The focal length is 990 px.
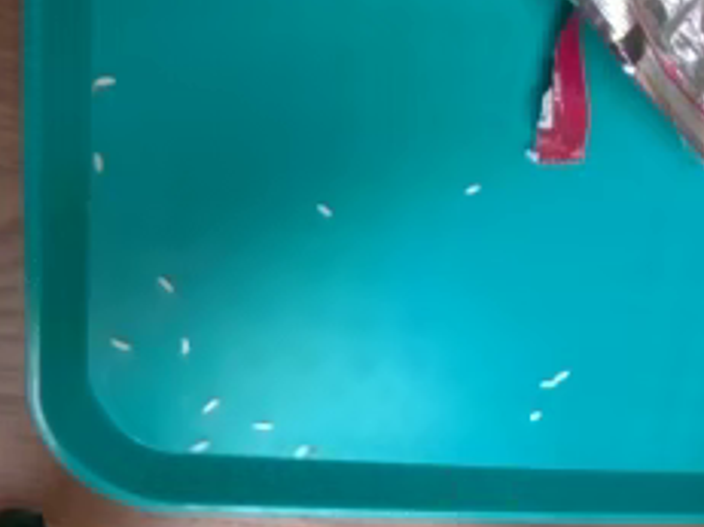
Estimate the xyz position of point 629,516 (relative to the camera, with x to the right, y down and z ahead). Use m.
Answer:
(0.105, 0.096, 0.367)

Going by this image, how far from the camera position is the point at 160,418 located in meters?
0.363

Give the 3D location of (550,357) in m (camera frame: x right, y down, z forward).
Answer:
(0.072, 0.034, 0.357)

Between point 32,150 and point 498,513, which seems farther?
point 498,513

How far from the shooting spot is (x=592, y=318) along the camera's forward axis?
0.350 metres

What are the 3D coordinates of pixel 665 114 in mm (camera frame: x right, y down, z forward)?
(96, -46, 291)

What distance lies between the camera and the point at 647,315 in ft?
1.149

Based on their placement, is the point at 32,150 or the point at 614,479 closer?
the point at 32,150

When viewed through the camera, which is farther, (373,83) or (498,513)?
(498,513)

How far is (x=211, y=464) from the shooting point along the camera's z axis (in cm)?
36.8

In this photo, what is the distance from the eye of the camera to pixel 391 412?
0.364m

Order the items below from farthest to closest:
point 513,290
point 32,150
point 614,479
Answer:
point 614,479 > point 513,290 > point 32,150

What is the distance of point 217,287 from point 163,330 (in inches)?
0.94

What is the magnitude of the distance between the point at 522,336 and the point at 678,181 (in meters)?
0.078

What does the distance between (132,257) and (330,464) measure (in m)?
0.103

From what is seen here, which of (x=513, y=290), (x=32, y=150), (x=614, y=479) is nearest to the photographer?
(x=32, y=150)

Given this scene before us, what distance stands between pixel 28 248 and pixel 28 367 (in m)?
0.040

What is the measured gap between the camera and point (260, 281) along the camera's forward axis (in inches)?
13.56

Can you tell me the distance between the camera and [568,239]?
1.111ft

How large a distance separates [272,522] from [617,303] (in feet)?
0.503

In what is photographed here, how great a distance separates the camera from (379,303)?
348 mm

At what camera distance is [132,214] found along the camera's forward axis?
33.5 centimetres

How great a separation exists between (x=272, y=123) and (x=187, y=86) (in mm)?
28
